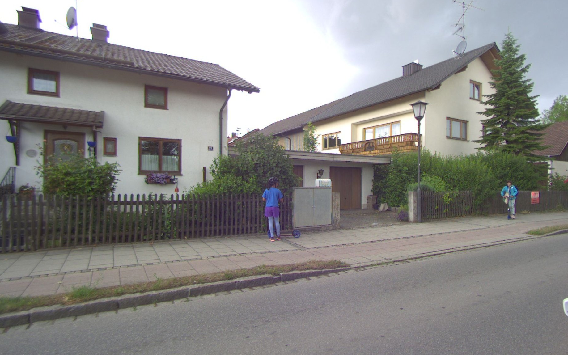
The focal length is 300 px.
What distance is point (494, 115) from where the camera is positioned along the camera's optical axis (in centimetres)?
1775

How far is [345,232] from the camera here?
27.5 ft

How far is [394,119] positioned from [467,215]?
33.7 ft

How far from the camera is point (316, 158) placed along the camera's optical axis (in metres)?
15.0

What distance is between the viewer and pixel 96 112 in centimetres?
968

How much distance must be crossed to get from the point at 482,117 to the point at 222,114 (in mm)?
19435

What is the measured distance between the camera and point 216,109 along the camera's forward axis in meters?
11.9

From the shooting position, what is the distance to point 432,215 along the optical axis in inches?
459

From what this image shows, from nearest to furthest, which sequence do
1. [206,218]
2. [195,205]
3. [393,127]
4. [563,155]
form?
1. [206,218]
2. [195,205]
3. [393,127]
4. [563,155]

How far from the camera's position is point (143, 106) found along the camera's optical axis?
1061 centimetres

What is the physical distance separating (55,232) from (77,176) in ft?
3.62

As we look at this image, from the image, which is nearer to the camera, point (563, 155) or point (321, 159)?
point (321, 159)

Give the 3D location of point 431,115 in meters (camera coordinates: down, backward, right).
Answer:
(-3.71, -18.92, 9.18)

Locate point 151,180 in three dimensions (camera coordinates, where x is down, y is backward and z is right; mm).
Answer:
(110, -10699, -4649)

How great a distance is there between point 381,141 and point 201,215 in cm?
1518

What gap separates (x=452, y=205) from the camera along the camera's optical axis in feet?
41.0

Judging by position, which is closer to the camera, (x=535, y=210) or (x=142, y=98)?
(x=142, y=98)

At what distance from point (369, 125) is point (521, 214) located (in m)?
12.0

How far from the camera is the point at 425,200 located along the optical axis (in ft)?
37.9

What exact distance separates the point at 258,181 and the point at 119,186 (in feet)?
17.4

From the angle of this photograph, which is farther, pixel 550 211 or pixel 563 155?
pixel 563 155

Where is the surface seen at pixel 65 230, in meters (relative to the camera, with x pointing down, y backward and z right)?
(1.01, -5.99, -4.32)

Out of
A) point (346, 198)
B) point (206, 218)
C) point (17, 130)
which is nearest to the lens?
point (206, 218)
